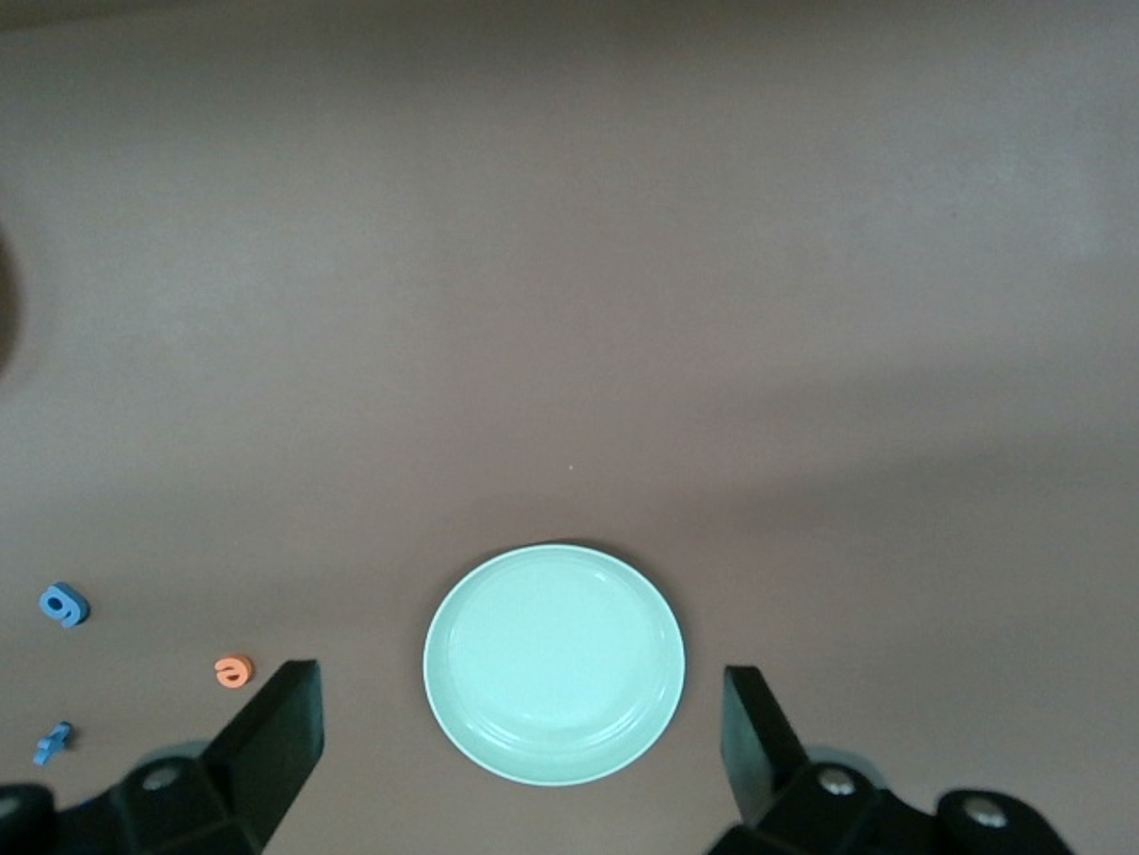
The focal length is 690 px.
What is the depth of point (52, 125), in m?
0.479
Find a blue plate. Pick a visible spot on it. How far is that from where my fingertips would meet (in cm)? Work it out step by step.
Where the fingertips would meet: pixel (528, 681), depth ≈ 16.4 cm
Blue plate: pixel (556, 649), depth ≈ 54.2 cm
Forward = object depth - fingertip depth = 54.2 - 16.4 = 37.8 cm
Right of the fingertips ≈ -0.3 cm
Down from the fingertips ≈ 11.3 cm
Total distance = √(forward² + right² + down²) = √(37.8² + (-0.3)² + 11.3²) = 39.5 cm
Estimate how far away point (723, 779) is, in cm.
56.4
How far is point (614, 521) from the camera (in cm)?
52.7
